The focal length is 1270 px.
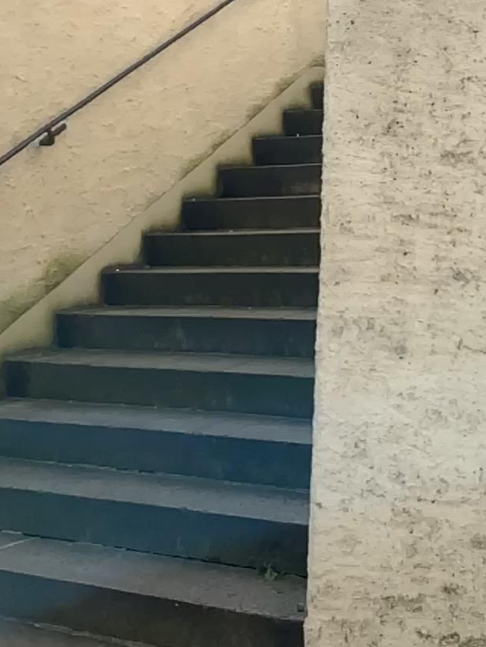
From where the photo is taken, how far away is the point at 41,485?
15.8 feet

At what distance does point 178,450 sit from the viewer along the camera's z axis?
4854 mm

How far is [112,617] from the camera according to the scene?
13.4 feet

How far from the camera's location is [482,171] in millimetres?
3088

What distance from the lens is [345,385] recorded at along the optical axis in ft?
10.5

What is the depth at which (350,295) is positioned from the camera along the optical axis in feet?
10.4

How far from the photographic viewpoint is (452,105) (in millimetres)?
3108
